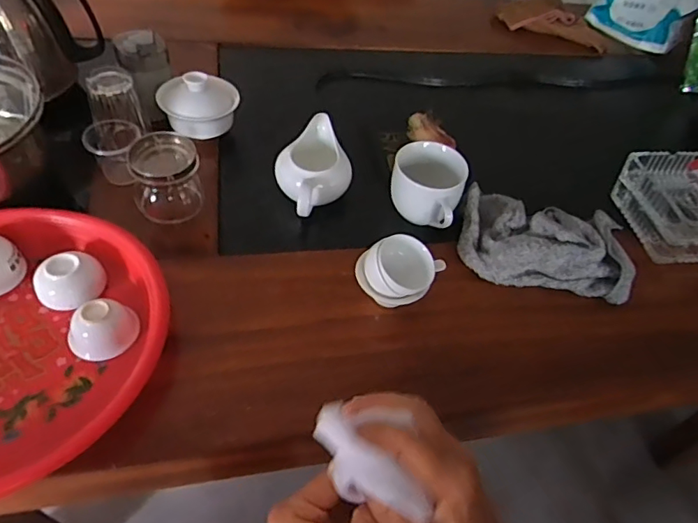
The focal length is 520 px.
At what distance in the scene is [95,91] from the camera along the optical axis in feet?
1.767

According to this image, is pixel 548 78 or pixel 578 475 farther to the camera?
pixel 578 475

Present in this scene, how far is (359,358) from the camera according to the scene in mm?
459

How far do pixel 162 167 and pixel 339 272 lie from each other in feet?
0.652

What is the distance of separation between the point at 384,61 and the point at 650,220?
42.9 centimetres

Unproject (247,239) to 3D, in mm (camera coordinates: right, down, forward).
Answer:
(-104, -23, 550)

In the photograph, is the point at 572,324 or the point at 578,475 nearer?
the point at 572,324

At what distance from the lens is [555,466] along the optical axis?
120.0 cm

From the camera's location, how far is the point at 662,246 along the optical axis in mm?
539

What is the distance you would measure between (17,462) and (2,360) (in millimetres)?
89

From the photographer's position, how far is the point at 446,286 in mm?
510

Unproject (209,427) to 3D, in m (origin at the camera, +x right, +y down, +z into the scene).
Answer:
(-0.105, 0.126, 0.405)

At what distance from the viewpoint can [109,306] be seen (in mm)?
432

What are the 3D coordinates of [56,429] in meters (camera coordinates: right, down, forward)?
(-0.210, 0.122, 0.393)

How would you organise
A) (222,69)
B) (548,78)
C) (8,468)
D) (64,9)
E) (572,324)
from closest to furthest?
(8,468) → (572,324) → (64,9) → (222,69) → (548,78)

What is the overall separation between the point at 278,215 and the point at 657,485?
3.743ft

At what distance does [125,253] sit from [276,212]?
158mm

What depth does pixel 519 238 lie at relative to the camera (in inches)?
19.82

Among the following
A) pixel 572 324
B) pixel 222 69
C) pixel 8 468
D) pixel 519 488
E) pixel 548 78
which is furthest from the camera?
pixel 519 488

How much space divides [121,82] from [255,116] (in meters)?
0.168

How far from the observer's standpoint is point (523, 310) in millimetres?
499

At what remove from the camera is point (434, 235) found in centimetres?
55.8

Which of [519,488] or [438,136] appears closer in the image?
[438,136]
